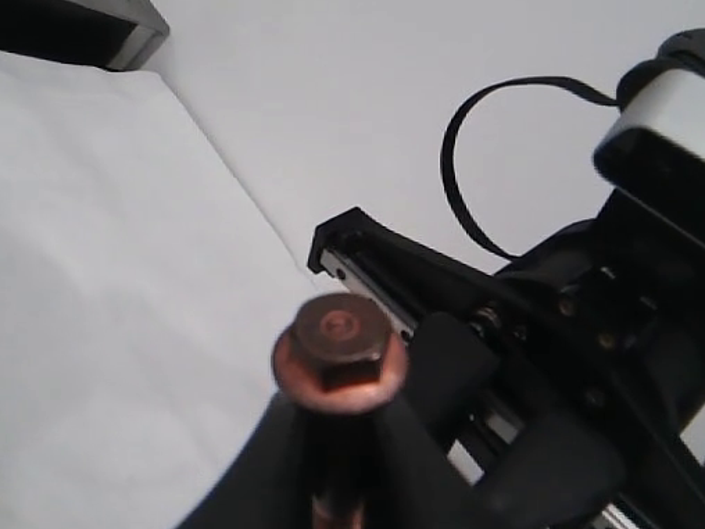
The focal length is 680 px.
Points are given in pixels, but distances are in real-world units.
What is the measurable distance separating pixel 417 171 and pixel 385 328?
27.64 inches

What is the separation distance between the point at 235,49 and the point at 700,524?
785 mm

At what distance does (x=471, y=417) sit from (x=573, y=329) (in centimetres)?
3.3

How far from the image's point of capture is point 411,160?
778 millimetres

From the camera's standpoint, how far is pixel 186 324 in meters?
0.59

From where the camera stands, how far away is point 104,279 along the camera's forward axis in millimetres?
540

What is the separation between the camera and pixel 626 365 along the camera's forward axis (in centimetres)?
16.5

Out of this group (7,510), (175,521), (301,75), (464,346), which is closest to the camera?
(464,346)

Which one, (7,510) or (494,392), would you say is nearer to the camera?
(494,392)

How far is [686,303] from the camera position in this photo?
186 mm

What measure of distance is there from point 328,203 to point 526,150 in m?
0.24

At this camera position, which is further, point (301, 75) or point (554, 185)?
point (301, 75)

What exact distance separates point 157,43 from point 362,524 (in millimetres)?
850

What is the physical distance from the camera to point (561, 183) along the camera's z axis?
72.5cm

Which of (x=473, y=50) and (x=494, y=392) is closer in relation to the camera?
(x=494, y=392)

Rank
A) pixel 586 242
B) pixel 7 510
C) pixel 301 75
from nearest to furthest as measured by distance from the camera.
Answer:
pixel 586 242
pixel 7 510
pixel 301 75

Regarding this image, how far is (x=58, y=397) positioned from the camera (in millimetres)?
435

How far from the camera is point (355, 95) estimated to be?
2.589 ft

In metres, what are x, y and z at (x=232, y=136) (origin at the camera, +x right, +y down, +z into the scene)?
(-0.151, -0.160, 0.854)

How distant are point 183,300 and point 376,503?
0.53m

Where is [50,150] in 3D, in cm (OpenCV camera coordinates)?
(-26.3, -9.9, 59.2)

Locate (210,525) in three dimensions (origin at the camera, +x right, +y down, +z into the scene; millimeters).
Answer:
(-16, 29, 76)

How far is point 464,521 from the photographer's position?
0.254ft
